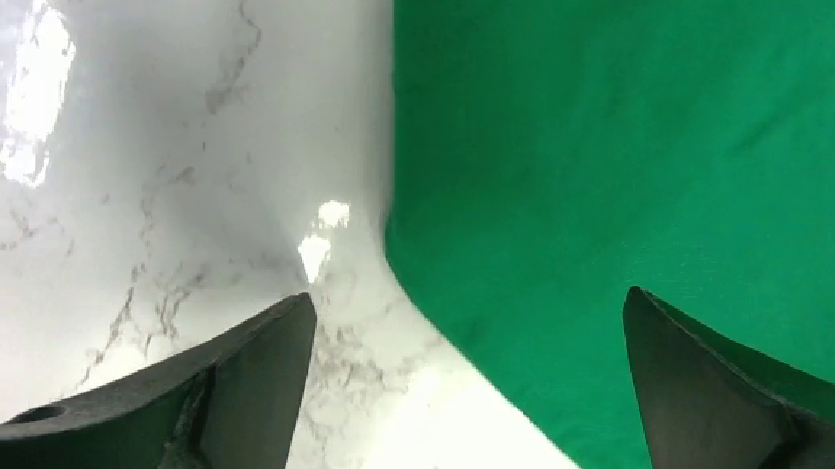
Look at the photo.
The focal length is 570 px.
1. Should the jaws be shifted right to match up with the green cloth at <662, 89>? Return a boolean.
true
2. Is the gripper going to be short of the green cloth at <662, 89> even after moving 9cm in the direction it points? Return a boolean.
false
